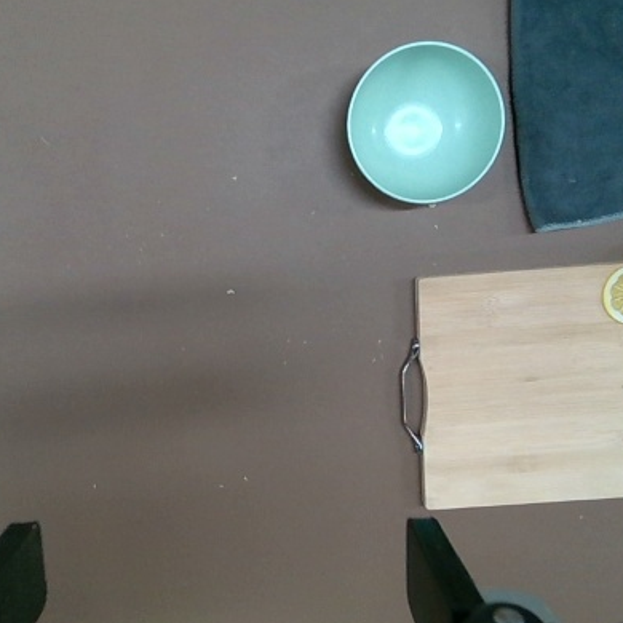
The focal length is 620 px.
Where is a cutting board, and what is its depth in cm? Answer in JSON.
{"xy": [545, 393], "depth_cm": 60.4}
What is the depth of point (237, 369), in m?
0.61
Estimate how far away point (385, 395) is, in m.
0.62
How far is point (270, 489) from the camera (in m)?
0.64
